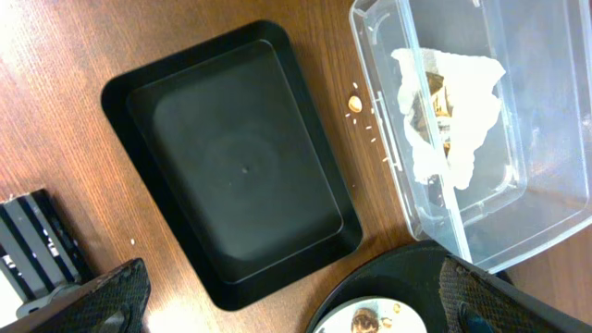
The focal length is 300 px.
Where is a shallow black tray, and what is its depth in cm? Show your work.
Pixel: (210, 112)
Endpoints: (186, 50), (281, 287)
Apparent size = sqrt((281 - 186)^2 + (287 - 50)^2) = 255 px
Physical size ≈ 28.3 cm
Distance = focal length * physical size / apparent size = 300 * 28.3 / 255 = 33.3 cm
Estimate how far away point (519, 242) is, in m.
0.337
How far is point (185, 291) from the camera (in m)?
0.360
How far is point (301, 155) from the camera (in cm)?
35.9
